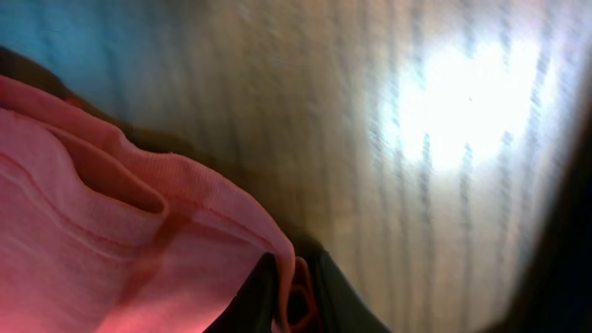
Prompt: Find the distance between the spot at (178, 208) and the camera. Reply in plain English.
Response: 3.3 in, roughly.

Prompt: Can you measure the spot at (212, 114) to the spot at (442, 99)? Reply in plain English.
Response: Around 2.2 in, point to point.

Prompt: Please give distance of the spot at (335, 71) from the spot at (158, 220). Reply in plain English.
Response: Roughly 2.4 in in a straight line.

